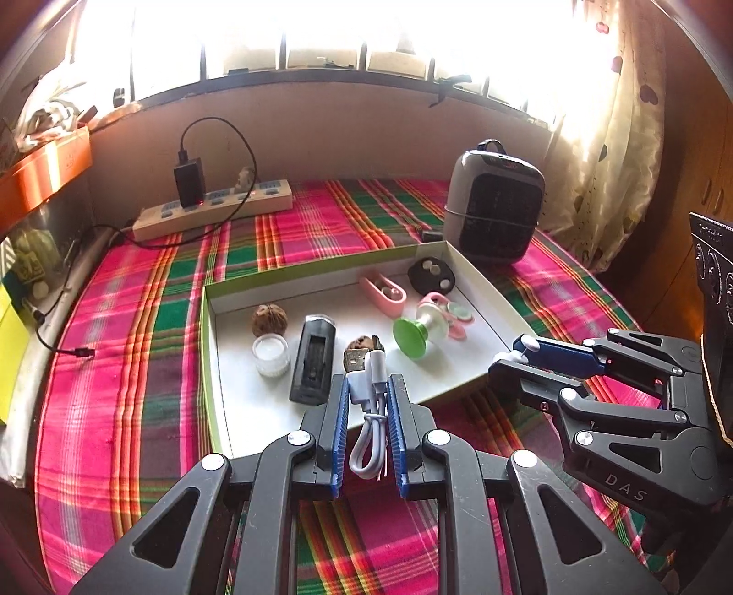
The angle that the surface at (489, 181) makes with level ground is 83 degrees.
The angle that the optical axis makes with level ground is 42 degrees.
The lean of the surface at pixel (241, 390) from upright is 88 degrees.
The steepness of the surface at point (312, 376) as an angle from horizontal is 10 degrees.
